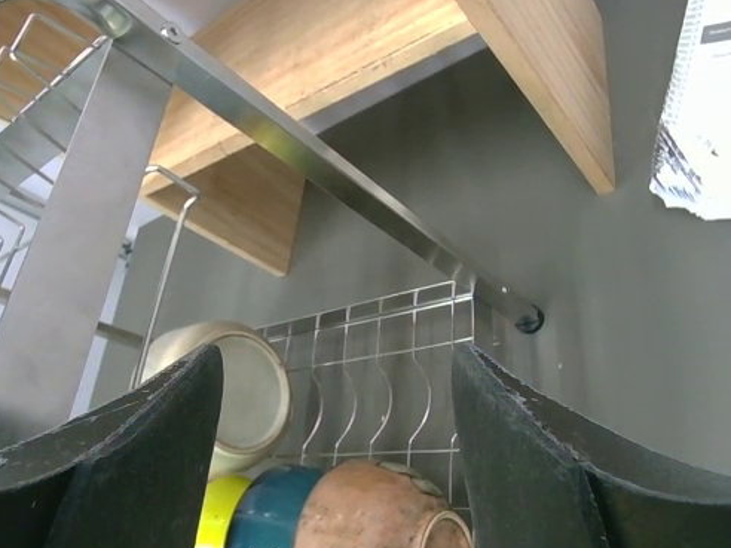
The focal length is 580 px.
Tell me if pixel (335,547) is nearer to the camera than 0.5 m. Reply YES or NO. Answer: YES
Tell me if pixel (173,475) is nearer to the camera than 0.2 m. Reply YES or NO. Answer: YES
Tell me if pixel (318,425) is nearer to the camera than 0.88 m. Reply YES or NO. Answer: YES
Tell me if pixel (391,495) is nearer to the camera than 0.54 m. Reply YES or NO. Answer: YES
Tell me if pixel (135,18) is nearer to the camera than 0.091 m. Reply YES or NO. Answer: NO
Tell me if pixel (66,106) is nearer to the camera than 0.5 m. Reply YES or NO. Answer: YES
